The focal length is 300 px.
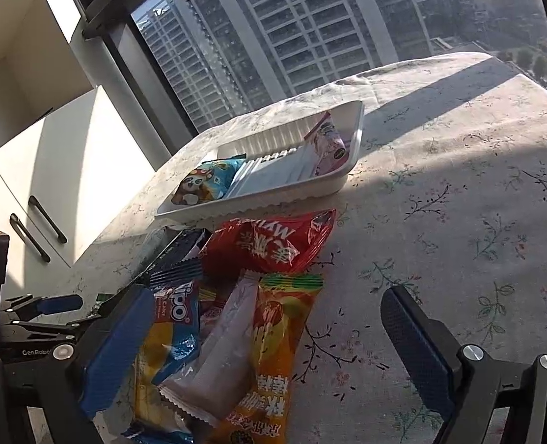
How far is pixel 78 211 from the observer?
0.605 meters

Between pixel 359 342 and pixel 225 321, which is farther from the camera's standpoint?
pixel 225 321

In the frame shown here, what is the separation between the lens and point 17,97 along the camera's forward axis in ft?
2.440

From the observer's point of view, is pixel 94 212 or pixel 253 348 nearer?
pixel 253 348

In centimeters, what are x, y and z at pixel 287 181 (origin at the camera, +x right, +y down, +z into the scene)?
(1.6, -4.8, 35.9)

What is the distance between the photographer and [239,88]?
2.544 ft

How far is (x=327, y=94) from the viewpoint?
585mm

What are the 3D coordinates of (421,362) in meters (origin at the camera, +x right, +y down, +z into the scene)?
(0.044, 0.042, 0.076)

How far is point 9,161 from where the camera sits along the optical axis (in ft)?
1.478

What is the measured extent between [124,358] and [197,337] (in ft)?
0.341

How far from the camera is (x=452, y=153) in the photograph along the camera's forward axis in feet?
0.823

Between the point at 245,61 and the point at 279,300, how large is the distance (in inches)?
28.59

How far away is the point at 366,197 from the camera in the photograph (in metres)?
0.264

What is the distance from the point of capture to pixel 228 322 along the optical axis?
182 millimetres

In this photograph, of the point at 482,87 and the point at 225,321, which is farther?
the point at 482,87

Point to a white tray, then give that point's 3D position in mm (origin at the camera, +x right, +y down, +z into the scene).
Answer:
[256,204], at (-19, -18, 323)

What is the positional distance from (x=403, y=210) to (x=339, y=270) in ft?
0.240

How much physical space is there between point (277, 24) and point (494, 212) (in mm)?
672
